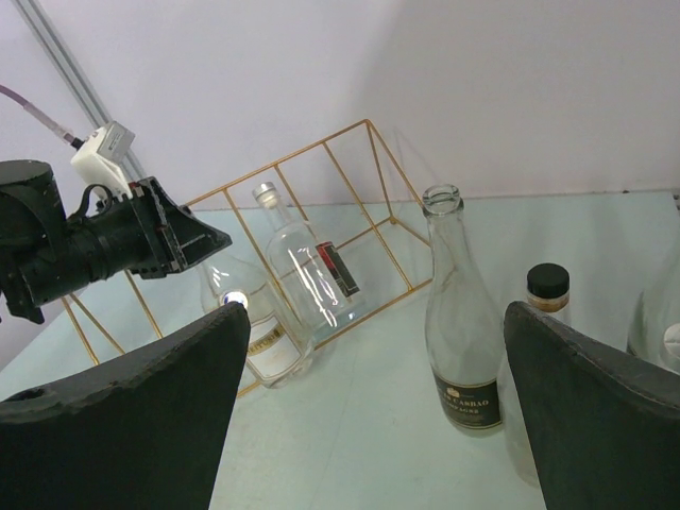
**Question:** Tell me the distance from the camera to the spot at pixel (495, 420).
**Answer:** About 469 mm

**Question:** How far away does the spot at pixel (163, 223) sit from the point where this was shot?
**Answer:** About 474 mm

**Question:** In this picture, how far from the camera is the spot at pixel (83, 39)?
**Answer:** About 949 mm

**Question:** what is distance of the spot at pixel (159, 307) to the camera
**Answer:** About 870 mm

